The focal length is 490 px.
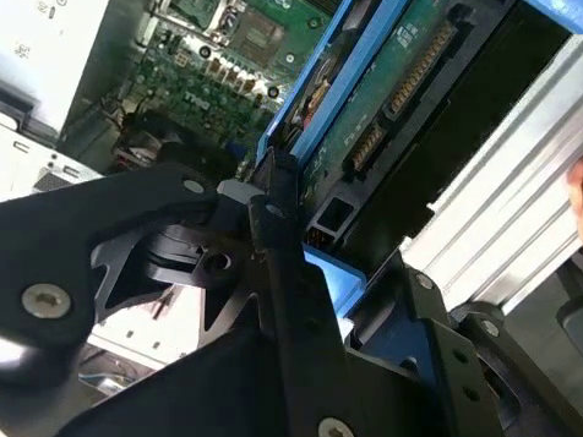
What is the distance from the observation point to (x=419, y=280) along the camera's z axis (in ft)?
0.41

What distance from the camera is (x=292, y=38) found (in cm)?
45.2

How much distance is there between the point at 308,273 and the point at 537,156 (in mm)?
512

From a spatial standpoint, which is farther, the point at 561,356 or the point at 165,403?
the point at 561,356

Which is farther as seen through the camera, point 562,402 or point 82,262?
point 562,402

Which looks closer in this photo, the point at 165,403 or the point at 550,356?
the point at 165,403

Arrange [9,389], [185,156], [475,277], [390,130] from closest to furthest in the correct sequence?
[9,389], [390,130], [185,156], [475,277]

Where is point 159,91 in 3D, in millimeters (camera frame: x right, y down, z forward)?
(-130, -126, 481)

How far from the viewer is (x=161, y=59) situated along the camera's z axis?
46.5cm

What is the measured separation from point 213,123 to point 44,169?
18.1 cm

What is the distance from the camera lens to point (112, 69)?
0.41 m

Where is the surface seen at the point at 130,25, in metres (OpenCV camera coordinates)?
(-0.133, -0.159, 0.401)

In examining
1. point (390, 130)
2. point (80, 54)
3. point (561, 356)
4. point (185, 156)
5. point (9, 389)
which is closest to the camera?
point (9, 389)

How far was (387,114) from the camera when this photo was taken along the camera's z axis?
0.392ft

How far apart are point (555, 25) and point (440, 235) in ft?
1.62

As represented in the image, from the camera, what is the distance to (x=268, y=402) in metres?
0.07

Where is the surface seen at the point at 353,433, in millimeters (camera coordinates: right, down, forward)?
(8, 30, 66)

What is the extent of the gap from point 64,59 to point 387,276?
0.29 meters

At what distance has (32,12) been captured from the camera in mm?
314

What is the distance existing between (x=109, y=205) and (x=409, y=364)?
6.8 cm

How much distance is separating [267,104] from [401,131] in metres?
0.38

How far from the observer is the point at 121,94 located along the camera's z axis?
47.2 cm

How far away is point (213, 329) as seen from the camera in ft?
0.34
